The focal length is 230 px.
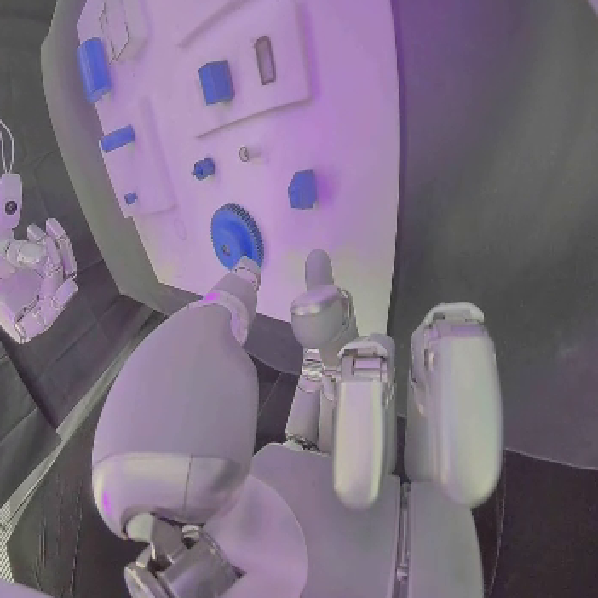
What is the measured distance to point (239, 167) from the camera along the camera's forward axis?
174 mm

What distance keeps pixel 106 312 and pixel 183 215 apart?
4.090ft

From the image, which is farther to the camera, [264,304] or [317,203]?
[264,304]

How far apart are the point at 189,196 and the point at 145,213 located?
11.9cm

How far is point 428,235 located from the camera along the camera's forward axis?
0.135 meters

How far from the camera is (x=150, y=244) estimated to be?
1.040ft

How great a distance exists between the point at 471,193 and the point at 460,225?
0.017 metres

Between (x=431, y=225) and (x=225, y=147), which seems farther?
(x=225, y=147)

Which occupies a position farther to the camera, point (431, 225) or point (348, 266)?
point (348, 266)

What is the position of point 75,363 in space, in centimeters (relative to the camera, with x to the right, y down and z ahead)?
(-120.4, 26.5, 85.3)

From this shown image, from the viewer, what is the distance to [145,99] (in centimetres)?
17.4

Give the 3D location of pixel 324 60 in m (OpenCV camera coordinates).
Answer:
(0.017, -0.111, 0.108)

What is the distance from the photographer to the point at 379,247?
151 millimetres

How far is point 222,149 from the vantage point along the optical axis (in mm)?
172

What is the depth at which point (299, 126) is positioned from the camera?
0.446 ft

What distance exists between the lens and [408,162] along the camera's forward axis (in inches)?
4.76

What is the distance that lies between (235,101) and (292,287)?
133mm

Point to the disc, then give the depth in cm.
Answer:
(234, 237), 19.3 cm
